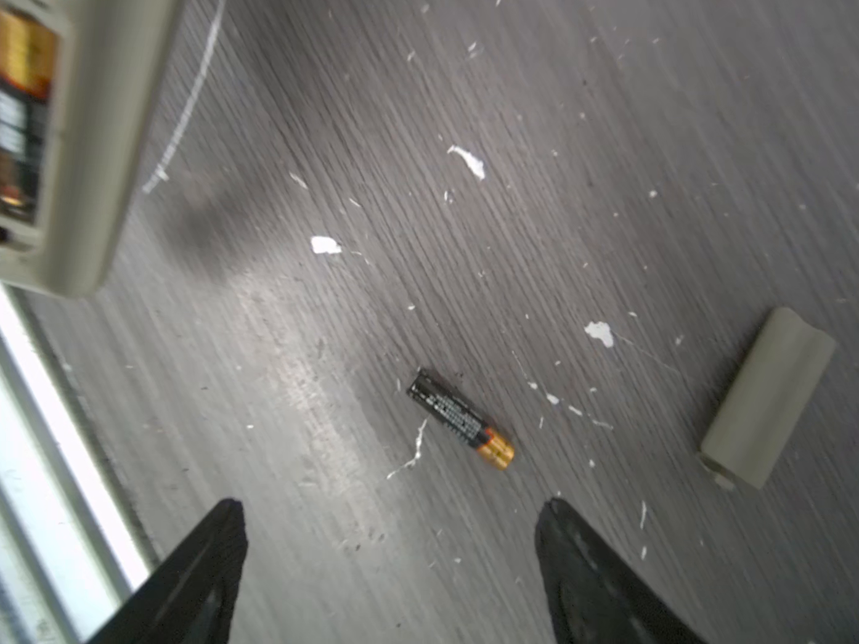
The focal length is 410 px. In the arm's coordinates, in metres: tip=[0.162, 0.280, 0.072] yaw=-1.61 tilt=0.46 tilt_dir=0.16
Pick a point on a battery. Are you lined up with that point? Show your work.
Battery: at (430, 392)
Spot straight below the gripper: (406, 421)
Gap right in the picture ≈ 0.009 m
Gap up in the picture ≈ 0.013 m
Picture right, in the arm's axes = (cos(yaw), sin(yaw)) = (cos(-1.61), sin(-1.61)) = (-0.039, -0.999)
Picture up, in the arm's axes = (-sin(yaw), cos(yaw)) = (0.999, -0.039)
Move = gap right × picture right + gap up × picture up = 0.009 × (-0.039, -0.999) + 0.013 × (0.999, -0.039) = (0.013, -0.009) m
Target = tip + move = (0.162, 0.280) + (0.013, -0.009) = (0.175, 0.271) m
Distance to move = √(0.013² + (-0.009)²) = 0.016 m
Lined up (within 0.02 m)? 0.016 < 0.02, so yes
